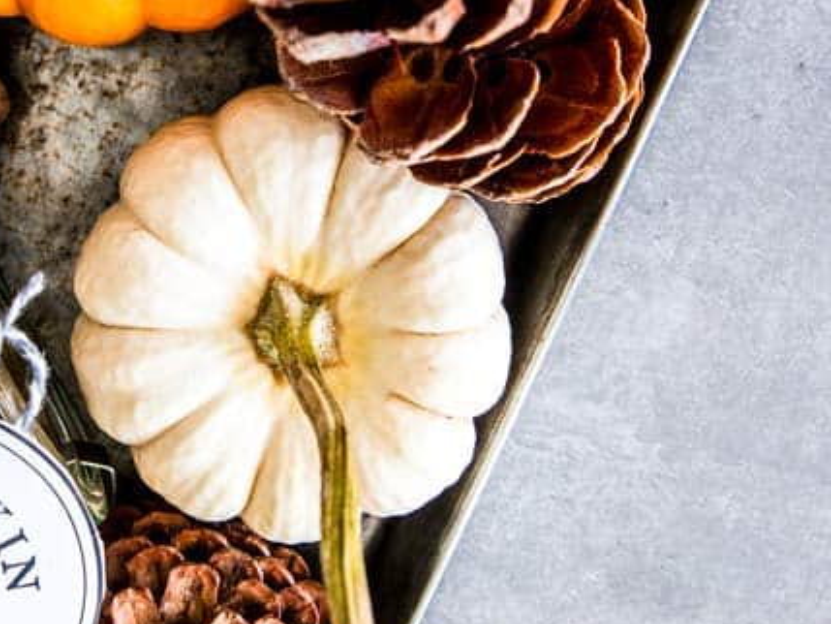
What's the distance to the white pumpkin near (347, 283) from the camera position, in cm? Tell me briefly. From the viewpoint of this photo, the white pumpkin near (347, 283) is 45.1 centimetres away.
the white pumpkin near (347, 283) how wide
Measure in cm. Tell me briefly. The width across the white pumpkin near (347, 283) works out to 8.1 centimetres.
